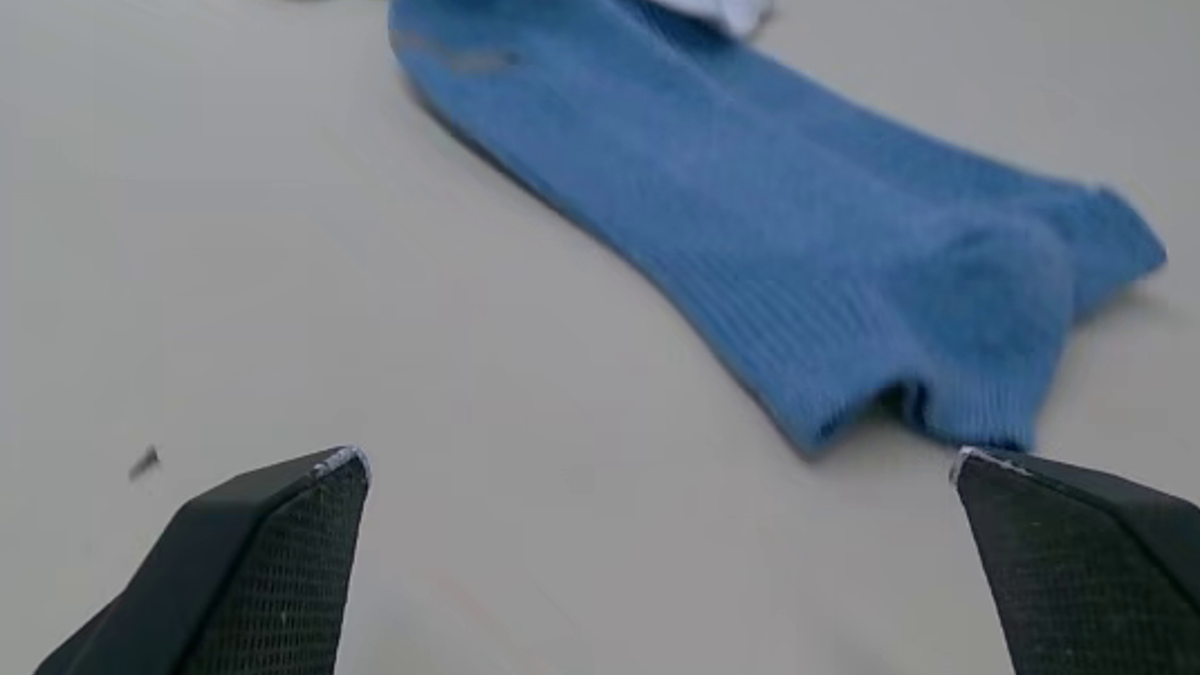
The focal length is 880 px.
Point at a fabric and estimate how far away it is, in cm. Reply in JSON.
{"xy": [851, 259], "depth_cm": 22.0}
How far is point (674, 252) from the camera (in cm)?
22.7
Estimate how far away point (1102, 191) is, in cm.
22.6
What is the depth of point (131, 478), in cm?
16.3
